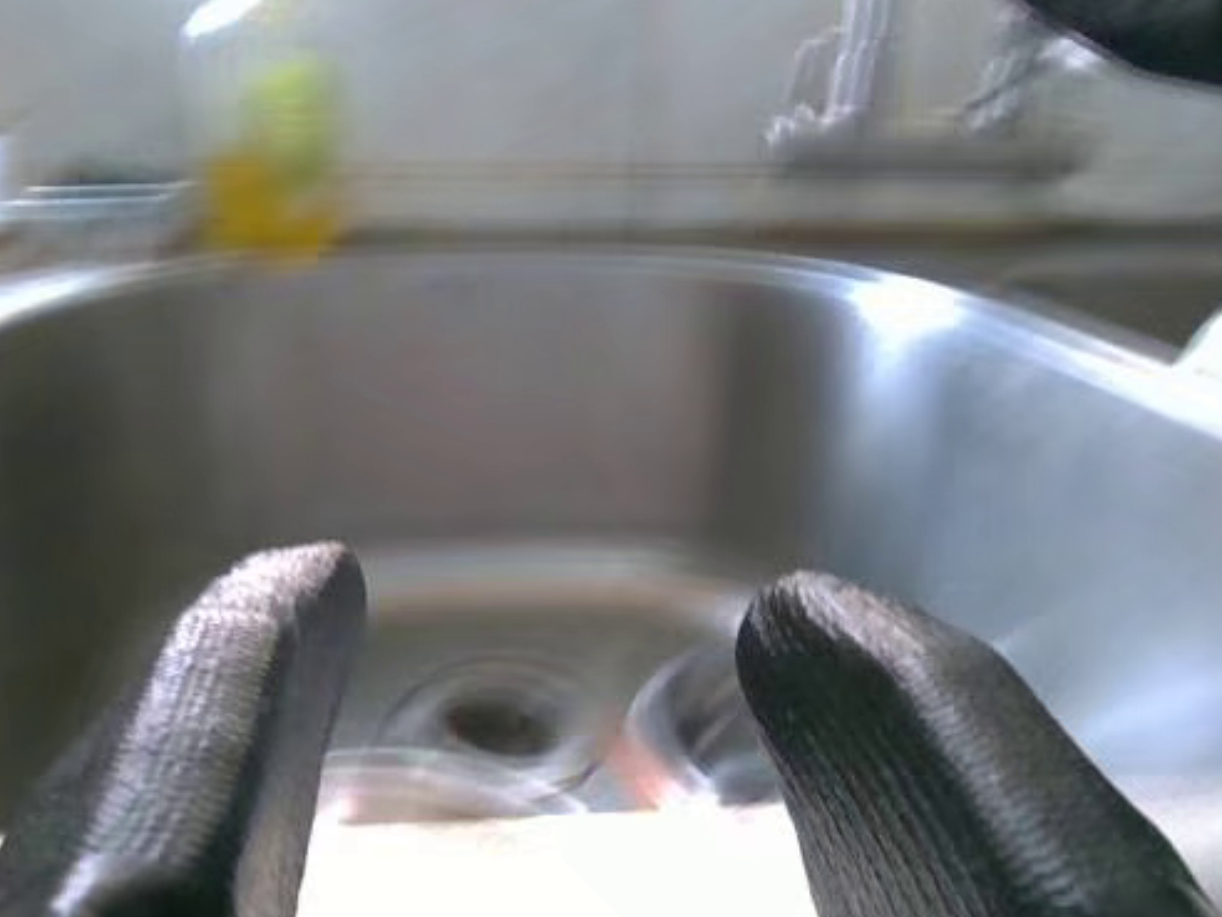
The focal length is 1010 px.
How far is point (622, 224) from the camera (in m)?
0.611
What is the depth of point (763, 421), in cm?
54.9
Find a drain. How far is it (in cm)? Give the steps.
Pixel: (517, 714)
Endpoints: (412, 689), (598, 735)
Apparent size = √((598 - 412)² + (735 - 689)²) = 192 px
Actual size ≈ 9.9 cm
Depth = focal length · actual size / apparent size = 1010 · 9.9 / 192 = 52.1 cm
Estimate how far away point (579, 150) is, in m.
0.592
